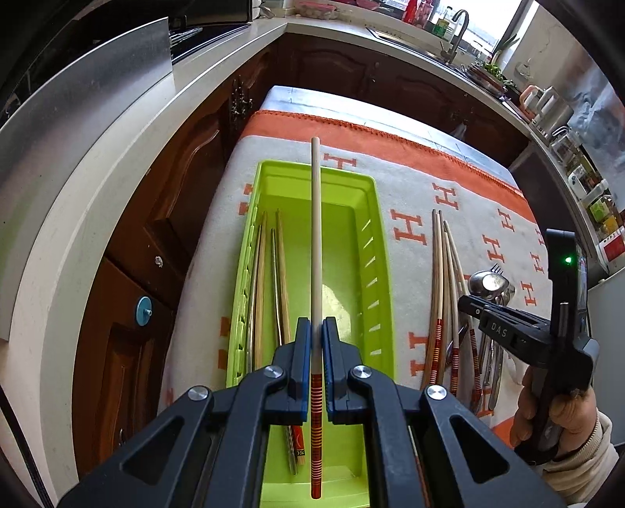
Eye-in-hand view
The distance between the camera and the point at x=415, y=416 comes out to 6.4 cm.
From the camera, the point at x=434, y=326 is more distant than the point at x=241, y=262 by 5.5 cm.
For the point at x=270, y=310 versus the point at x=451, y=82, closer to the camera is the point at x=270, y=310.
Looking through the camera, the point at x=304, y=358 is about 9.1 cm away.
The distance from the camera to the point at x=308, y=334 is 10.9 cm.
